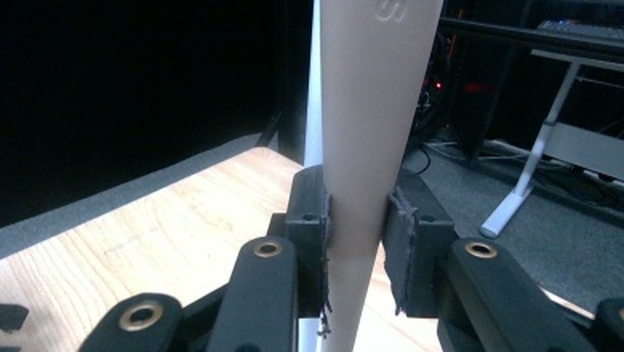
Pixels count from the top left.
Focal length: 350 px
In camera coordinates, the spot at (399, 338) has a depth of 36.1cm.
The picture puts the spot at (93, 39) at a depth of 119.8cm.
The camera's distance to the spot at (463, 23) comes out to 97.5cm.
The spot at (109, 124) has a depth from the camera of 135.0cm.
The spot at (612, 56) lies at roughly 79.6cm from the camera.
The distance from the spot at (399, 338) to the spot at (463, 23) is 92.4cm.
